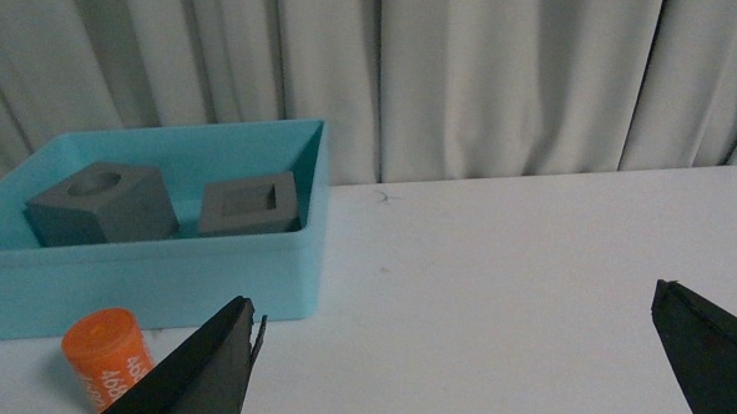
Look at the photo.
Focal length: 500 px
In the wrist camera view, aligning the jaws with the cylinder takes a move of 20cm to the left and 19cm down.
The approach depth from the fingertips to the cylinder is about 15cm.
